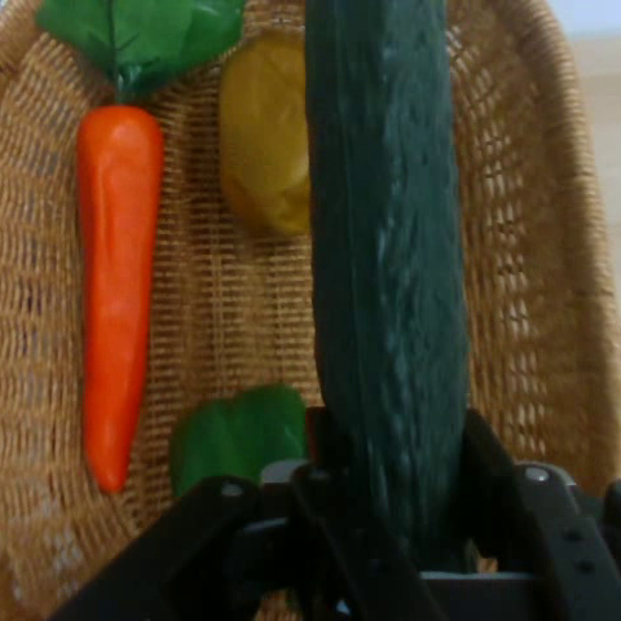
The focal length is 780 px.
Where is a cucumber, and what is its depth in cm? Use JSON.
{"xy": [388, 303], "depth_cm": 14.7}
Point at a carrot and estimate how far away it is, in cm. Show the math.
Pixel: (118, 139)
Opposite edges: (120, 105), (120, 489)
Apparent span = 489 - 105 = 384 px
Real span ≈ 17.3 cm
Depth = focal length * real span / apparent span = 780 * 17.3 / 384 = 35.1 cm
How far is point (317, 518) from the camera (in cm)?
11.9
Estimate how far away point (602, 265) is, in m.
0.284
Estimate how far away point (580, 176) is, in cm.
29.3
